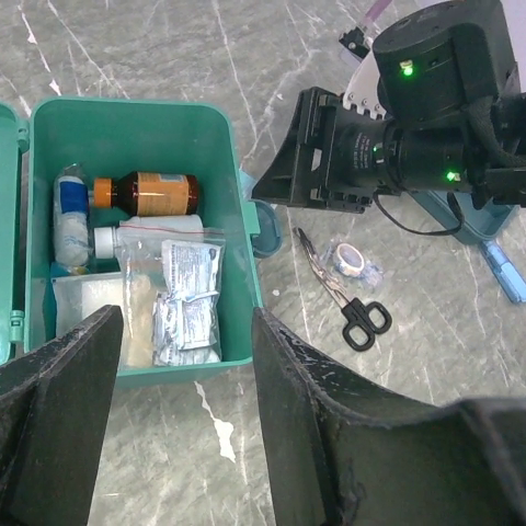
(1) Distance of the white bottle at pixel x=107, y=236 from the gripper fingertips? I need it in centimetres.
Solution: 25.8
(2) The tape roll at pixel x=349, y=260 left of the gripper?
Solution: No
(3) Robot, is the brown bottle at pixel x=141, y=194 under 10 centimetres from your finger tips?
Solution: No
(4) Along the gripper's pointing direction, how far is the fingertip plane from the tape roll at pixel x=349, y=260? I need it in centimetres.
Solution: 21.9
